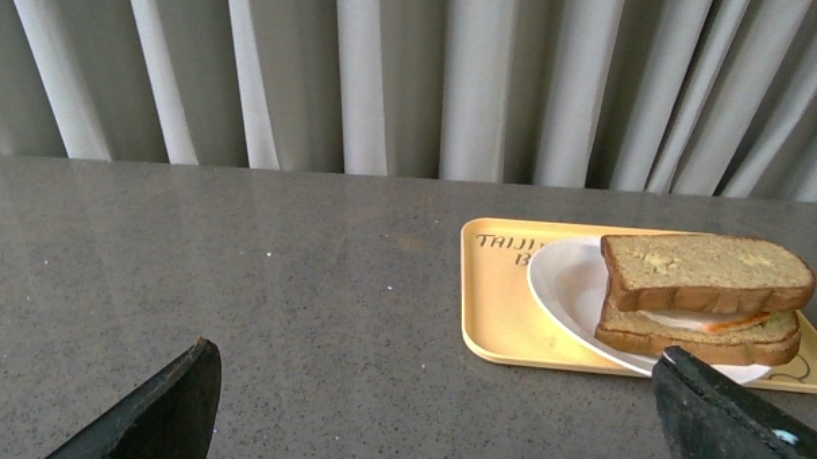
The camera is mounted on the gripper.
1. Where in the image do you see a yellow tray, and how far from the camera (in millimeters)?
(x=500, y=307), 495 millimetres
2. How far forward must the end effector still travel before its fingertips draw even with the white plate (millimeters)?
Around 321 millimetres
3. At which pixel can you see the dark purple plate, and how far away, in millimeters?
Not in this picture
